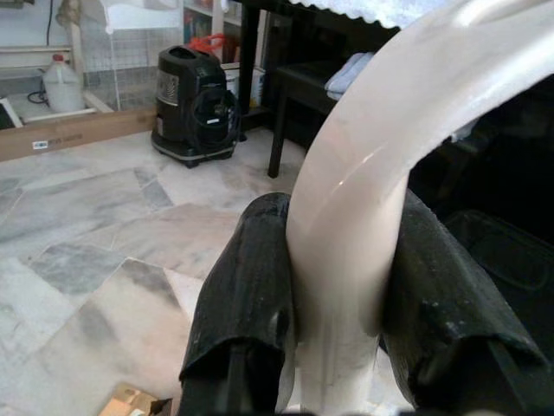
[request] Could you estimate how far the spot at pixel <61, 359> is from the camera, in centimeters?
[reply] roughly 77.3 cm
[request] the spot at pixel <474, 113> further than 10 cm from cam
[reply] no
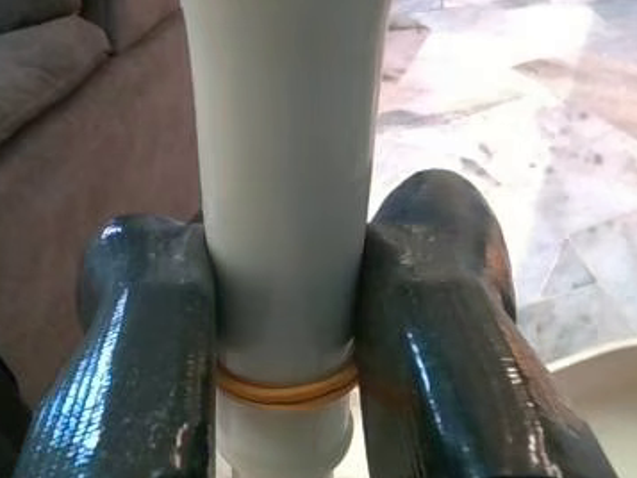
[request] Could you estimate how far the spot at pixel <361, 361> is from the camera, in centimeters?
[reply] roughly 9.1 cm
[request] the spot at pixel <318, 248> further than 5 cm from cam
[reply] yes
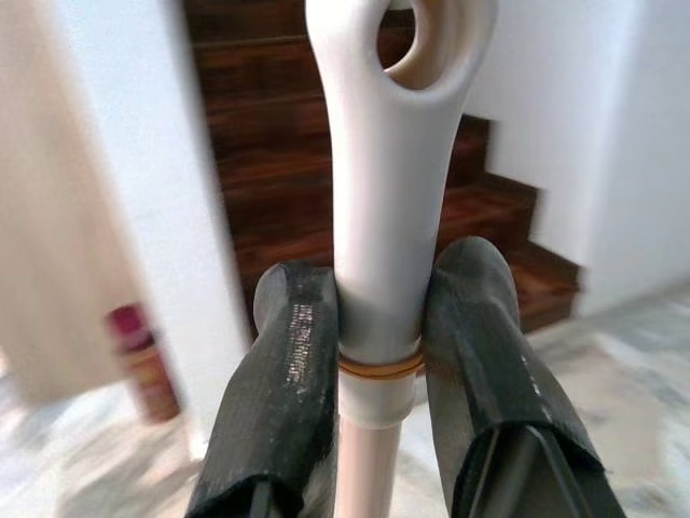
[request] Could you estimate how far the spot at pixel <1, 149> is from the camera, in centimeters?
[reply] roughly 92.0 cm
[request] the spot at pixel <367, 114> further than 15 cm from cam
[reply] no
